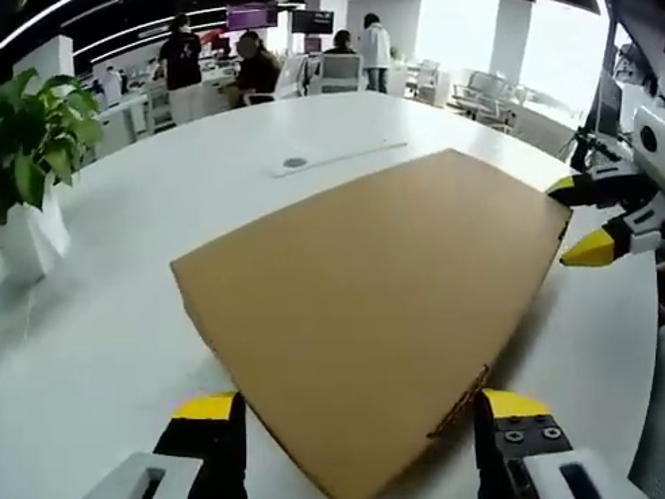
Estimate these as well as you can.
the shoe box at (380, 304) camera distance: 12.1cm
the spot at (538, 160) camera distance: 56.5cm
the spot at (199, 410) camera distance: 8.7cm
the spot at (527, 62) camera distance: 309.3cm
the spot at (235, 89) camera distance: 234.7cm
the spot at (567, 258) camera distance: 16.5cm
